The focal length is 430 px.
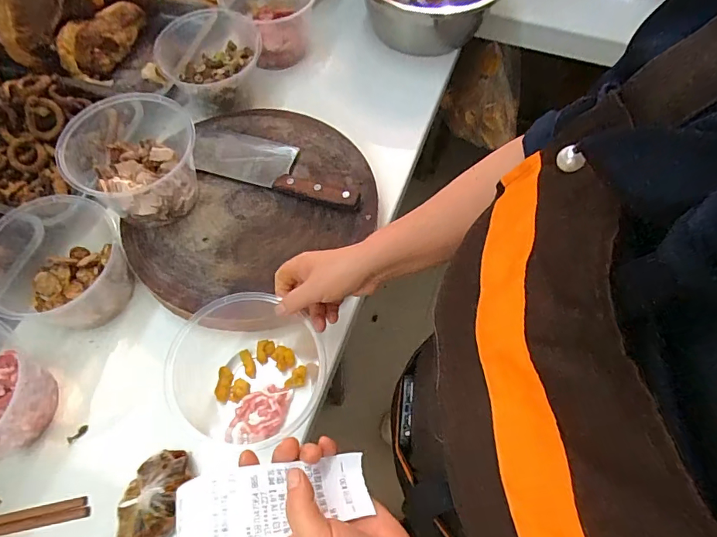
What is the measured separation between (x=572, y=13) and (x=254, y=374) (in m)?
1.311

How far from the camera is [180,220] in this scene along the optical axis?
611 millimetres

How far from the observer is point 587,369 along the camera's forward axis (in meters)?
0.191

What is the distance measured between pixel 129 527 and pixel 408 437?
0.306m

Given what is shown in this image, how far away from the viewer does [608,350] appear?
0.614ft

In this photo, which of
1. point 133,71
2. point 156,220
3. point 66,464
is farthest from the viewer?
point 133,71

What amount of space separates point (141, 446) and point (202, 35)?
0.723 m

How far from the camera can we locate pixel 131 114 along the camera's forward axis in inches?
26.96

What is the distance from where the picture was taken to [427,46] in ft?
2.714

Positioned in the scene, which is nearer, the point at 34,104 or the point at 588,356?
the point at 588,356

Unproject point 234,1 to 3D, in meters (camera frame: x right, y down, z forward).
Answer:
(-0.251, -0.536, 0.880)

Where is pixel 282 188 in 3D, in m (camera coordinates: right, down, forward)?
(-0.112, -0.116, 0.631)

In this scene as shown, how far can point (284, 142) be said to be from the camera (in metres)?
0.688

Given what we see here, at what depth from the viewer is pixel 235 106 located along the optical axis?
72.9 cm

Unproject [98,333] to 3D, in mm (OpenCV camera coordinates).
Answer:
(-354, 88, 567)

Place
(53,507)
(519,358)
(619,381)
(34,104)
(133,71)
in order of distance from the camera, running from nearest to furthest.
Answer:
(619,381), (519,358), (53,507), (34,104), (133,71)

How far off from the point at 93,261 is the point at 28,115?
292 millimetres

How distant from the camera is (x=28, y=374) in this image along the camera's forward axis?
48.7cm

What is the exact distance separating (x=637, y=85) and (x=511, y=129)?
109.6 centimetres

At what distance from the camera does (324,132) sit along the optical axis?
70.7cm

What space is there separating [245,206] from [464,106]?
747 millimetres

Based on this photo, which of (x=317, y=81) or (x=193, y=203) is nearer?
(x=193, y=203)
